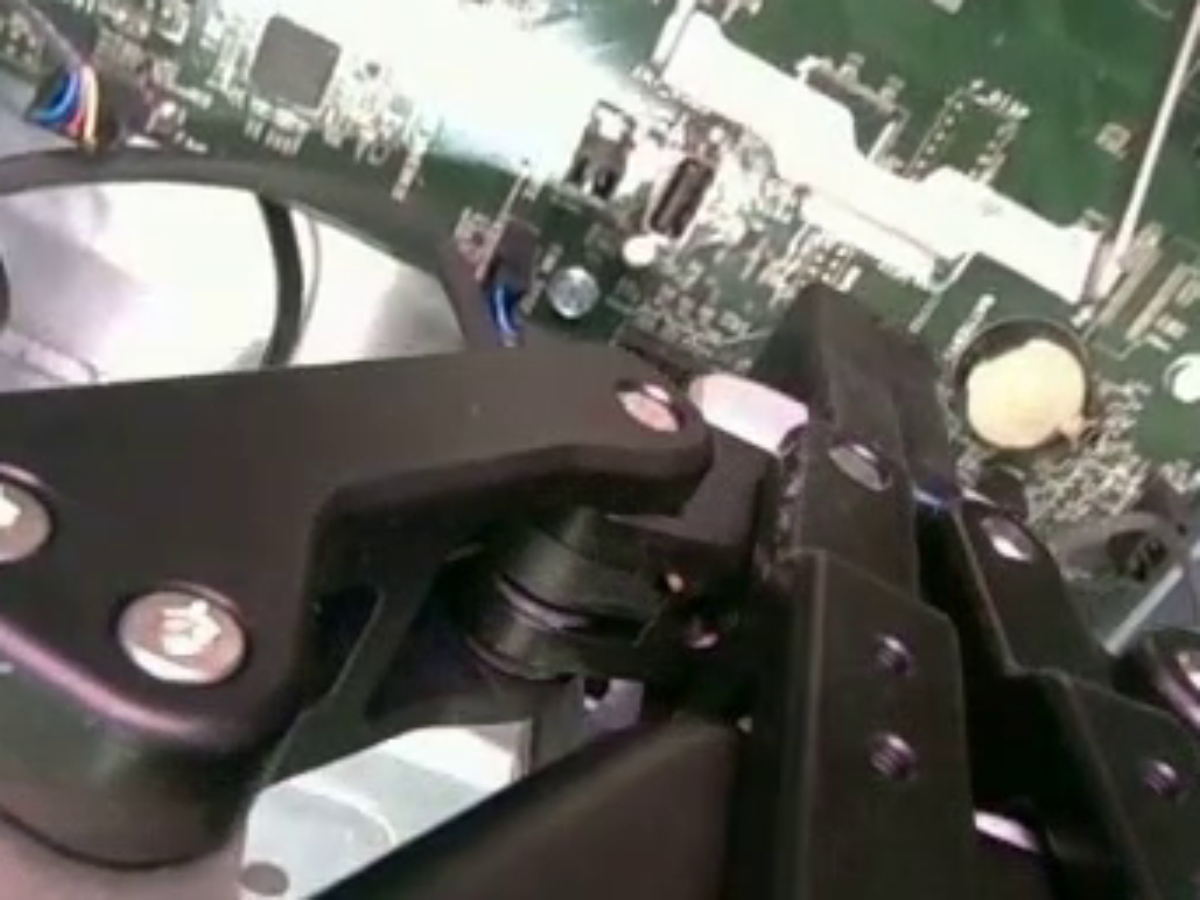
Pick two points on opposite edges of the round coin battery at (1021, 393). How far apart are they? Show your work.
Physical size ≈ 2.2 cm
Endpoints: (1021, 320), (1021, 450)
Size in pixels = 450 - 320 = 130 px
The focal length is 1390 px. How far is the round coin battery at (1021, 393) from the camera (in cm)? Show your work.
Distance from the camera = focal length × physical size / size in pixels = 1390 × 2.2 / 130 = 23.5 cm
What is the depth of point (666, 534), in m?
0.113
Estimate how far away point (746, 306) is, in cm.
22.4
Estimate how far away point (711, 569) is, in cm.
11.6
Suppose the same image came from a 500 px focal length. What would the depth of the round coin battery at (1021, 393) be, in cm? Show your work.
Distance from the camera = focal length × physical size / size in pixels = 500 × 2.2 / 130 = 8.5 cm
